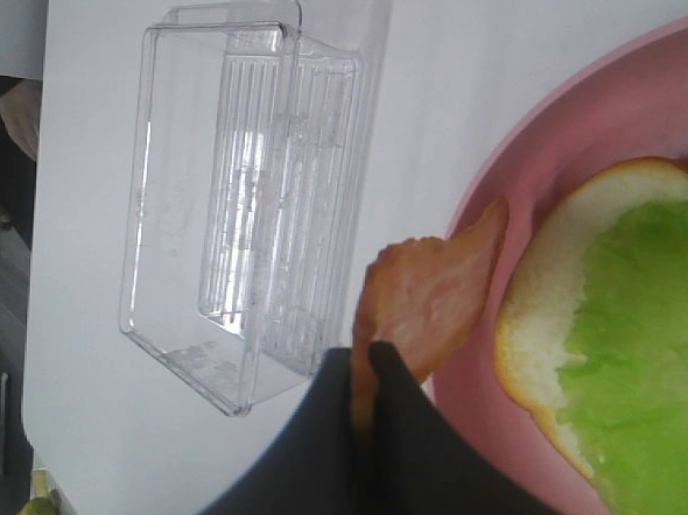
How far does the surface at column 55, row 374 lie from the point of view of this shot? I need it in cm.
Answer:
around 58.8 cm
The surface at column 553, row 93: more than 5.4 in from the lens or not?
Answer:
yes
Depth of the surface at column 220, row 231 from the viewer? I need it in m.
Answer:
around 0.372 m
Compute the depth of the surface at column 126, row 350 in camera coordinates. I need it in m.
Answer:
around 0.476 m
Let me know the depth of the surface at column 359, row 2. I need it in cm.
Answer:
around 28.1 cm
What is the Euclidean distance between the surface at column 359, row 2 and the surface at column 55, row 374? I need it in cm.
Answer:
around 48.6 cm
